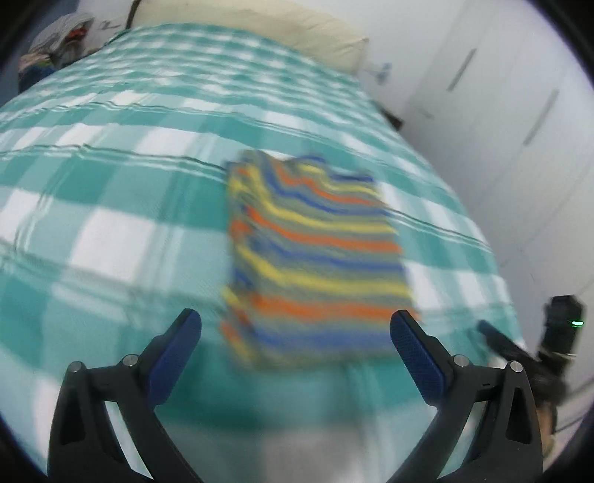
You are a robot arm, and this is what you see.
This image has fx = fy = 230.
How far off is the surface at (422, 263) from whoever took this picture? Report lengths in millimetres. I'd estimate 298 mm.
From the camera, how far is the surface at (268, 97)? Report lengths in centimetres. Depth: 53.0 cm.
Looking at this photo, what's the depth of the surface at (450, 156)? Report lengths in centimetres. It's 119.4 cm away.
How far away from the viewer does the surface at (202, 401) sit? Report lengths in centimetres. 11.6 cm, roughly.
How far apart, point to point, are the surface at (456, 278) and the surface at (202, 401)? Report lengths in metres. approx 0.393 m
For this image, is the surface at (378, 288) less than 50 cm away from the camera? yes
